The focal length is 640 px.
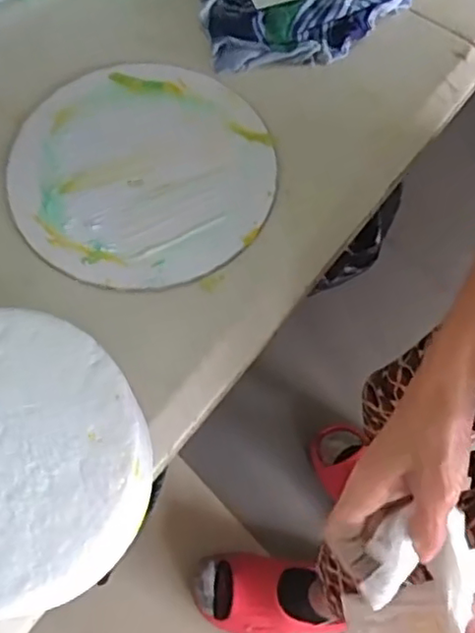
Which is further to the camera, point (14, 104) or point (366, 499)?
point (14, 104)

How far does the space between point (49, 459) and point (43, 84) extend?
0.31 metres

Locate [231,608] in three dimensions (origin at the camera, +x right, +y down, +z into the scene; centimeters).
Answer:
(-1.0, 44.5, 99.3)

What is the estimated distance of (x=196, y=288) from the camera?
428 millimetres

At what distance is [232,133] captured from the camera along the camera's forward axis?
0.47 metres

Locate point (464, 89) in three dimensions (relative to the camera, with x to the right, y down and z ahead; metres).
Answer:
(0.183, -0.184, 0.507)

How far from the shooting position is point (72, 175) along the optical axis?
46.0 centimetres

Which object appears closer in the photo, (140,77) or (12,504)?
(12,504)

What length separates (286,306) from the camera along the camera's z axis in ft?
1.43

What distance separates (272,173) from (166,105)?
0.10m

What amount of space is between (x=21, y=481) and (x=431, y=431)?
0.22 meters

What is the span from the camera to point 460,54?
50.6cm

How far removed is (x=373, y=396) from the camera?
2.353 feet

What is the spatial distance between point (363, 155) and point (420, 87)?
0.267 ft

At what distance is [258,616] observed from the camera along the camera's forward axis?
988 mm

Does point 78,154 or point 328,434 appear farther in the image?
point 328,434

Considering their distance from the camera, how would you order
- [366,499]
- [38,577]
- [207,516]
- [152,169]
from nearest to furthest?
[38,577]
[366,499]
[152,169]
[207,516]

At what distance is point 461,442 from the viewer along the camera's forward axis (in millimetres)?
360

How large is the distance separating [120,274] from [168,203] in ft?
0.21

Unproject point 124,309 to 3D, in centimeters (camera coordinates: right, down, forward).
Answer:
(-7.5, -0.5, 41.7)

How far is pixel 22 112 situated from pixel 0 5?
104 millimetres

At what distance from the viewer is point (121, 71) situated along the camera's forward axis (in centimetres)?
49.2

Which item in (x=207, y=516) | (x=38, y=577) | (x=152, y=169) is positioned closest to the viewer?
(x=38, y=577)
